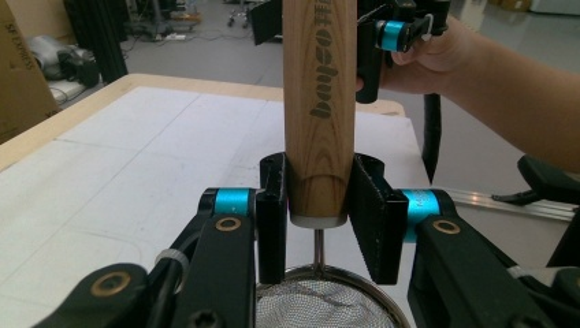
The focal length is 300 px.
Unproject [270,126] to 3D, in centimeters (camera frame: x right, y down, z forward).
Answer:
(-2.8, -5.6, 45.8)

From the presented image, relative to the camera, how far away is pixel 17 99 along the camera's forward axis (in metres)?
1.413

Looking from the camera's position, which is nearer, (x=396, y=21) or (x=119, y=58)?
(x=396, y=21)

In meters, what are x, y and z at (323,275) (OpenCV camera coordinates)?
(0.011, 0.034, 0.090)

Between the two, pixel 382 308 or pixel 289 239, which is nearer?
pixel 382 308

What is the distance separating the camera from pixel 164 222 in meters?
0.297

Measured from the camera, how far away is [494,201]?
1377mm

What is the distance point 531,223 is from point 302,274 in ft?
5.290

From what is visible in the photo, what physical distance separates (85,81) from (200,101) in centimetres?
187.3

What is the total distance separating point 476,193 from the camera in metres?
1.401

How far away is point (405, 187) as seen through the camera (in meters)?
0.356

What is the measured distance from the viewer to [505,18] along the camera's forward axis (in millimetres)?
3174

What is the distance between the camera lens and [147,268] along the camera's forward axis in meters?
0.254

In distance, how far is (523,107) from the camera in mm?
288

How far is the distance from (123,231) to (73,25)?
2.946 metres

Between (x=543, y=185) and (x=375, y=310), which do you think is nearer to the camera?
(x=375, y=310)

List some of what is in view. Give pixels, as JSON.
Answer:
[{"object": "small mesh strainer", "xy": [322, 304]}]

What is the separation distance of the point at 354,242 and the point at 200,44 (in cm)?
306.8
